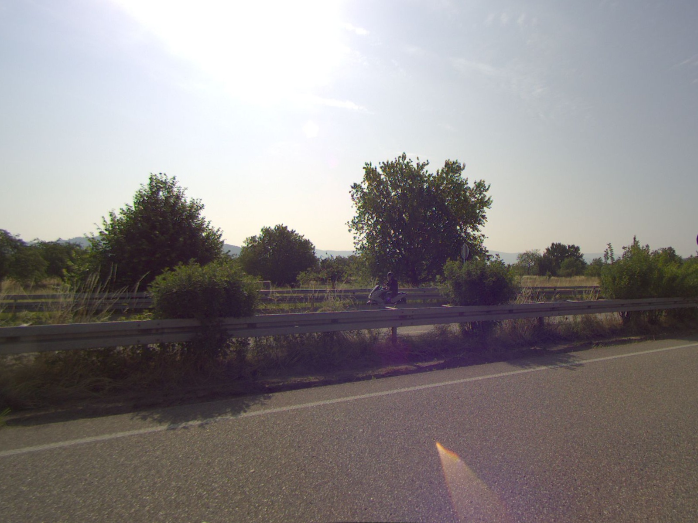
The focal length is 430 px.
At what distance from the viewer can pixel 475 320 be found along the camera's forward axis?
861 centimetres

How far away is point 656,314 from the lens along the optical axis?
11.4 meters

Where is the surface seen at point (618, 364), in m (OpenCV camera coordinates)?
(4.16, 1.53, 6.36)

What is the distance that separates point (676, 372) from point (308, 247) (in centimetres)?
6276

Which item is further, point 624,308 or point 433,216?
point 433,216

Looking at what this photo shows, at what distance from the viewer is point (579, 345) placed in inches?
329

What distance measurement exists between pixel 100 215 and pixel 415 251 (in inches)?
785

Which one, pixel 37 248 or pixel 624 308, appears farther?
pixel 37 248

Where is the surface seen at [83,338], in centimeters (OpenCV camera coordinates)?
(-317, 89, 535)

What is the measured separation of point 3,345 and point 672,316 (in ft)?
48.5

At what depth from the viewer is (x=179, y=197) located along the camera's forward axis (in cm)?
1785

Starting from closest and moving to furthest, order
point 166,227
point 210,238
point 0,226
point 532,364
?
point 532,364 → point 166,227 → point 210,238 → point 0,226

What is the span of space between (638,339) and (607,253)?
3.73 meters

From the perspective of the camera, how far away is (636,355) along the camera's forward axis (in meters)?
7.00

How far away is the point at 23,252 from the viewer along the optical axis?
54286 millimetres

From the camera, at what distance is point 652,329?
10815 mm

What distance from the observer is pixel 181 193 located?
60.6 feet

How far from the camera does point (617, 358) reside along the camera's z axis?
6.79 m

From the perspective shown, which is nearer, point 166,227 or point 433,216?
point 166,227

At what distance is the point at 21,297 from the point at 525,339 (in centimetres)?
1479

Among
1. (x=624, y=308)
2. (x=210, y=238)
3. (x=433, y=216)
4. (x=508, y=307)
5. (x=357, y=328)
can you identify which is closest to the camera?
(x=357, y=328)

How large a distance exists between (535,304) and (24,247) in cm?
6275

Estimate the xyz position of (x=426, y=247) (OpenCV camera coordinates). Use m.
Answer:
(5.60, -0.97, 30.53)
